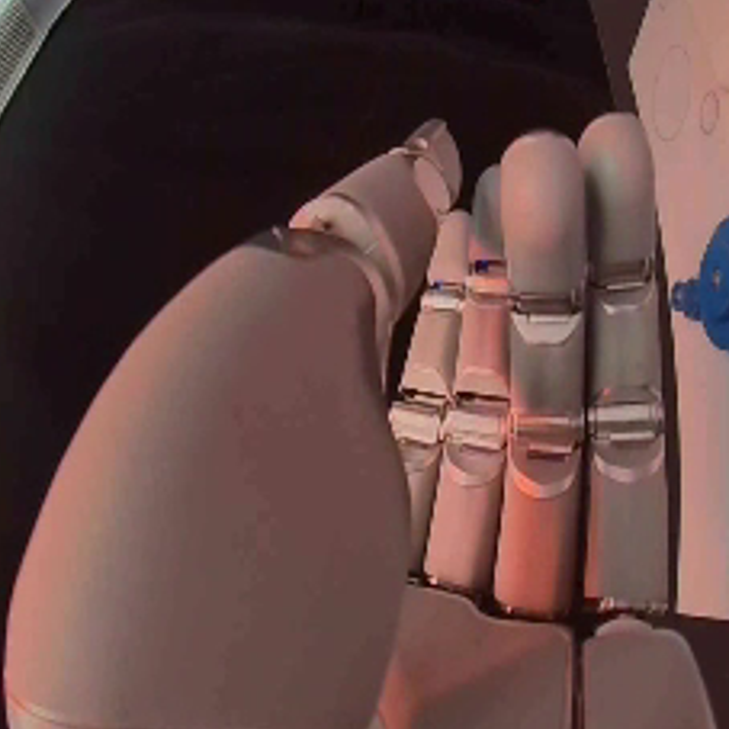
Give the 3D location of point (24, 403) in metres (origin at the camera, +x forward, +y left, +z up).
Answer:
(0.802, 0.771, -0.083)

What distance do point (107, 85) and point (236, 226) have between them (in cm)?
66.3

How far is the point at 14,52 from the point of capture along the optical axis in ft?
3.529

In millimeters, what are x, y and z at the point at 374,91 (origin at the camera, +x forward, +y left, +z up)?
(763, -22, 416)

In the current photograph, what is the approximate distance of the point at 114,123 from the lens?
0.924 m

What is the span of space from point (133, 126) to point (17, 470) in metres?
0.709

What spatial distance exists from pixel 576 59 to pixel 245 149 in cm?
66.5

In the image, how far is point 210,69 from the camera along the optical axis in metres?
0.882

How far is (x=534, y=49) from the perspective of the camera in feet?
2.326

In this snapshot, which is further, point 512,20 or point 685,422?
point 512,20

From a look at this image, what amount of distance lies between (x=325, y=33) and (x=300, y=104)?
6.44 inches

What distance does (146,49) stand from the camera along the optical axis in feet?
3.161

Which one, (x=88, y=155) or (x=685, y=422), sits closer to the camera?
(x=685, y=422)

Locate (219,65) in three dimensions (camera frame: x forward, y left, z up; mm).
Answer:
(876, 333, 554)

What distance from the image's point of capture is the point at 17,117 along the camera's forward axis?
106.5 cm

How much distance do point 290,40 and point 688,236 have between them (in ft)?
2.851

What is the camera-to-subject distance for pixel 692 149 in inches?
9.47

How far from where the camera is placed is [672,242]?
27.5 cm

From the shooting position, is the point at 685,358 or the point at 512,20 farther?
the point at 512,20

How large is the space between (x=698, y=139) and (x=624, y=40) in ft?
0.605

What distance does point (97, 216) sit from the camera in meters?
0.861
